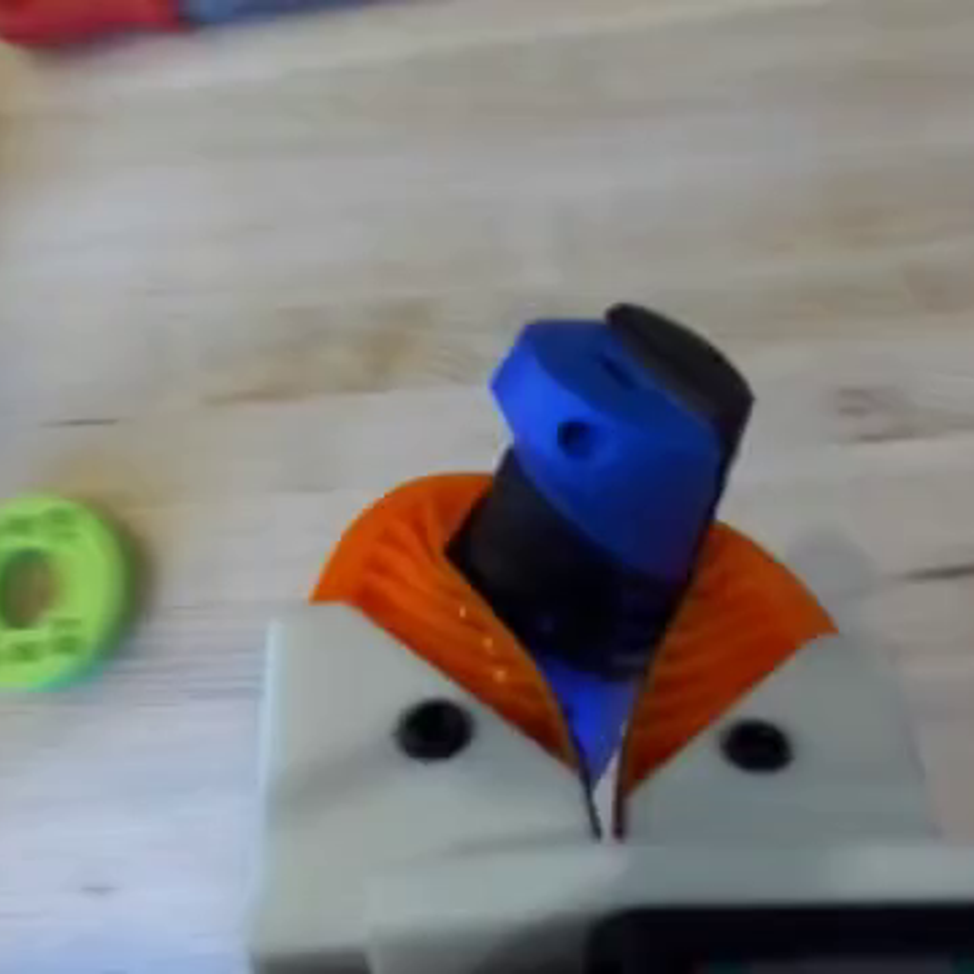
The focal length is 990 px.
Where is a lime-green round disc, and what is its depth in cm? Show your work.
Location: (4, 658)
Edges: (32, 496), (32, 688)
Size in the image = 688 − 496 = 192 px
Physical size ≈ 8.6 cm
Depth = focal length × physical size / size in the image = 990 × 8.6 / 192 = 44.3 cm
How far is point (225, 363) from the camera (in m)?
0.48
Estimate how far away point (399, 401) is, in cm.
46.2
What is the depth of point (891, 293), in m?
0.45
